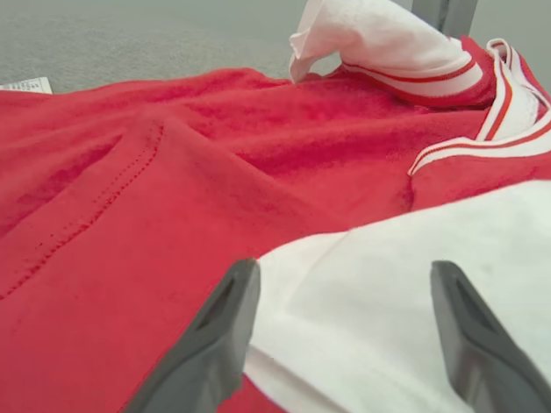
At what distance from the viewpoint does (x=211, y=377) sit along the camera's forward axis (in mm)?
78

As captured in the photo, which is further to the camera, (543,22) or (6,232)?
(543,22)

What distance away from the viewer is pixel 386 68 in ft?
0.765

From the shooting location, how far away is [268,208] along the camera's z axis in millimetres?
185

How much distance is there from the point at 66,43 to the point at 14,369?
0.313 meters

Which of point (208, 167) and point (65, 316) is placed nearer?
point (65, 316)

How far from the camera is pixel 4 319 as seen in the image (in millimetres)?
159

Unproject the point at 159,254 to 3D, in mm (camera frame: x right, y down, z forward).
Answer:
(-45, 19, 176)

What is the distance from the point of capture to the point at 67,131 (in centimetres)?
24.0

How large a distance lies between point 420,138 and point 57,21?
14.55 inches

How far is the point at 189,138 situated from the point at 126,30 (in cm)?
23.7

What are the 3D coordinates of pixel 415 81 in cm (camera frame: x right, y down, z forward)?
(7.6, -6.8, 23.4)

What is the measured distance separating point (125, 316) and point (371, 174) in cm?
12.8

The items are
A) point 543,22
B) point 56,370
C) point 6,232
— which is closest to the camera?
point 56,370

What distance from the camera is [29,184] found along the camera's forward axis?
0.692 ft

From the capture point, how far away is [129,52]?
0.360m

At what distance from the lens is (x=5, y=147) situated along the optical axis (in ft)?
0.762

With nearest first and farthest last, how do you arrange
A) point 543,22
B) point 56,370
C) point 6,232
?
point 56,370 < point 6,232 < point 543,22

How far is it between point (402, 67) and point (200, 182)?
12.2 cm

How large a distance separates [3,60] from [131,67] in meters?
0.100

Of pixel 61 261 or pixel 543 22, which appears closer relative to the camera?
pixel 61 261

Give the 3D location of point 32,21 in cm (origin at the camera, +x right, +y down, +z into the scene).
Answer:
(-22.1, -16.9, 43.0)

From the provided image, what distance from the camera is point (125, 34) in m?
0.394
